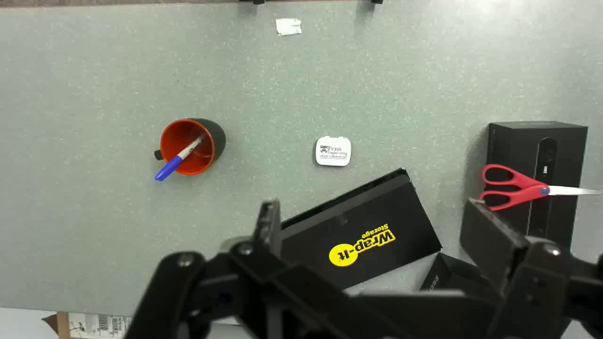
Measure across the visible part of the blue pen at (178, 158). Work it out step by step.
Actual span ≈ 10.4 cm
Edge pixels: (157, 180), (202, 135)
Span in pixels = √((202 − 157)² + (180 − 135)²) = 64 px
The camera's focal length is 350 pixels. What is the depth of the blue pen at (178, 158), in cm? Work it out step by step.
Distance from the camera = focal length × actual span / span in pixels = 350 × 10.4 / 64 = 56.9 cm
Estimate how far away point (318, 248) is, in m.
0.589
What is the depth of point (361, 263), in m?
0.605
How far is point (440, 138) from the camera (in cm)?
57.7
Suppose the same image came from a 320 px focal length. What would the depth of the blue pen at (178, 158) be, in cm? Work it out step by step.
Distance from the camera = focal length × actual span / span in pixels = 320 × 10.4 / 64 = 52.0 cm
